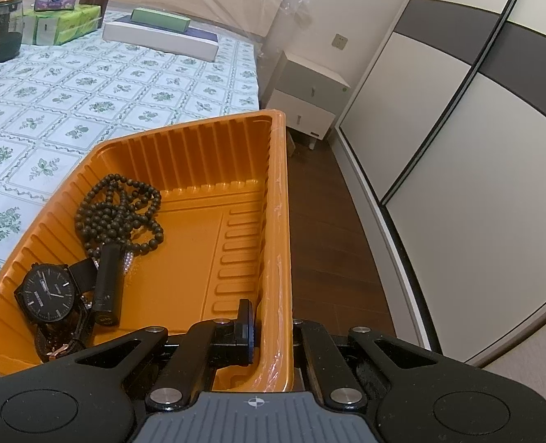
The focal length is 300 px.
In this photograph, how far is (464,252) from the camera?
0.911 meters

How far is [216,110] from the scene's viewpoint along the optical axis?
571 mm

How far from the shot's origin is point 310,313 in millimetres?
1008

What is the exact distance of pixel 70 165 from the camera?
0.313 m

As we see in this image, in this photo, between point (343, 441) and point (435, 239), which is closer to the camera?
point (343, 441)

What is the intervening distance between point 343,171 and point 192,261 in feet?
5.489

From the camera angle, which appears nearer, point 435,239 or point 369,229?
point 435,239

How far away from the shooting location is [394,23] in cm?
154.6

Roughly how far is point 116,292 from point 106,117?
1.146ft

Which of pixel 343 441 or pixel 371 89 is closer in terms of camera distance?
pixel 343 441

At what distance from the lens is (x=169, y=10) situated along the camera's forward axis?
4.593 ft

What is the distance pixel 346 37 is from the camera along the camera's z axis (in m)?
1.679

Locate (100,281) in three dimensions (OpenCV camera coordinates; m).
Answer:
(-0.121, 0.042, 0.190)

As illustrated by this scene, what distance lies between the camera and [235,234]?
24.7cm

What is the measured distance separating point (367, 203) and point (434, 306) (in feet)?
2.169

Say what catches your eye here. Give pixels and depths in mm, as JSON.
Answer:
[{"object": "orange tray", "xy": [199, 163], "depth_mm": 301}, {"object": "dark cylinder", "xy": [108, 282], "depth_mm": 192}]

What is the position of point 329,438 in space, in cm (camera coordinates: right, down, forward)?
(1.0, 3.6, 4.1)

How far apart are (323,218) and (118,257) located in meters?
1.260
